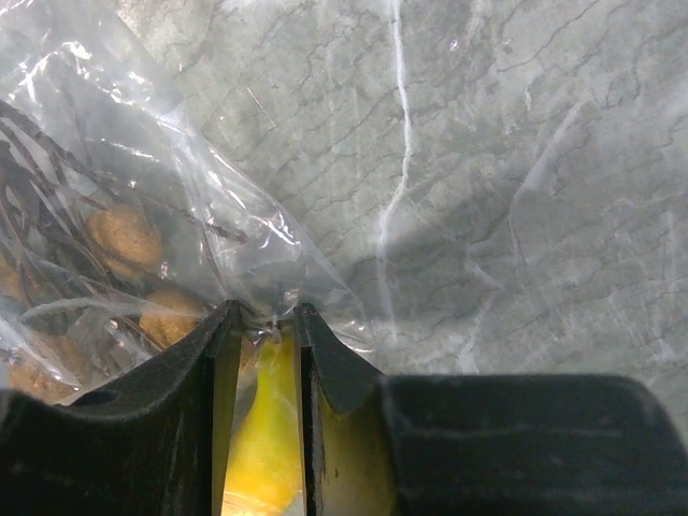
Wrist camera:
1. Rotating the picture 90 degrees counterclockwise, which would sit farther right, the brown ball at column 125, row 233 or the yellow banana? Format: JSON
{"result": "the yellow banana"}
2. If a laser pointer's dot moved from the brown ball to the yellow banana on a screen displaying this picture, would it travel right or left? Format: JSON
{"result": "right"}
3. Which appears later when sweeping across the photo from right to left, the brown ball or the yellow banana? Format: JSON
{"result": "the brown ball"}
